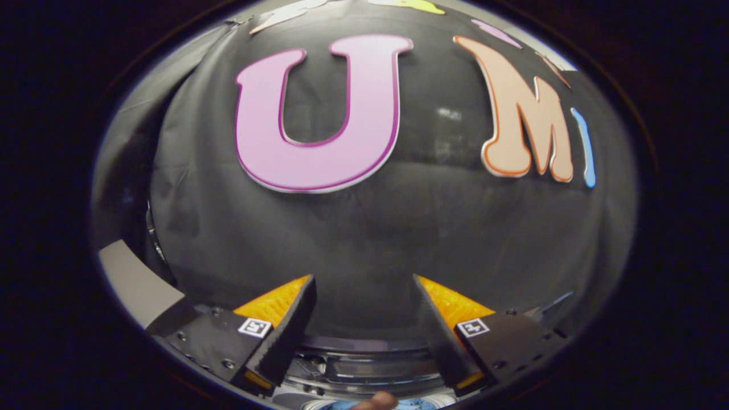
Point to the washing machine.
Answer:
(364, 365)

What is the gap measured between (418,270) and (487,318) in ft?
0.66

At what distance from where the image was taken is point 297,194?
0.25 meters

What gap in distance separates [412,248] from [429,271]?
0.191 feet

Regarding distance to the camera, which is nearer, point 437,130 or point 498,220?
point 437,130

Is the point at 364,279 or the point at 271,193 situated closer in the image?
the point at 271,193

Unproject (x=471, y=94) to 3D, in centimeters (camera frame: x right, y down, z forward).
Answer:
(14.2, -18.8, 17.7)

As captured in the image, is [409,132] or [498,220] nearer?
[409,132]

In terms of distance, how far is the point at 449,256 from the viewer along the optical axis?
0.830ft

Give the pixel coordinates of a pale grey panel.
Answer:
[134, 282]

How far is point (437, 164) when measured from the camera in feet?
0.70

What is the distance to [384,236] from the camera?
25.0 cm

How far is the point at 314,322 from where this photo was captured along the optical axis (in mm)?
319

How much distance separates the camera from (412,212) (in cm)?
23.6

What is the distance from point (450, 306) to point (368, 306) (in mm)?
238

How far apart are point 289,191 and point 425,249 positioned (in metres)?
0.21

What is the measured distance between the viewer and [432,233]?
0.797 feet

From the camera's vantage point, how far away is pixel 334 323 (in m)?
0.31

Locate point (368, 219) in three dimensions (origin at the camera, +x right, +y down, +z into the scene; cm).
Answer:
(0.0, 1.0, 24.4)
